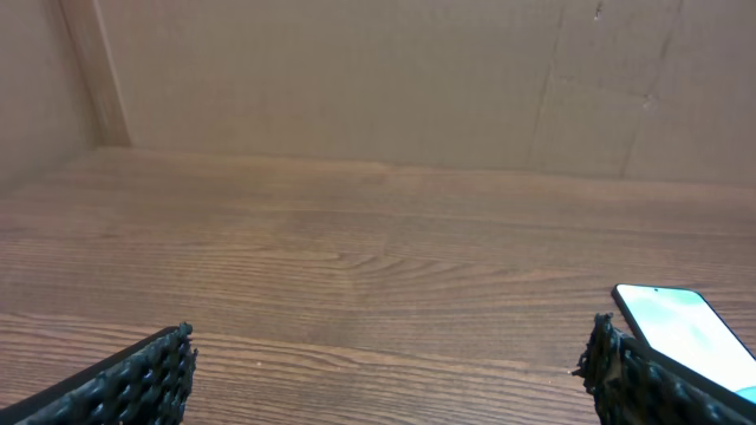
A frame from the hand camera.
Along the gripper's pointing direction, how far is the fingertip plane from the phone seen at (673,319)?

7.1in.

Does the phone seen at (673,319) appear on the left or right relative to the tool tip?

Right.

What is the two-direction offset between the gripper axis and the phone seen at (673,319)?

9.8in to the right and 5.9in down.

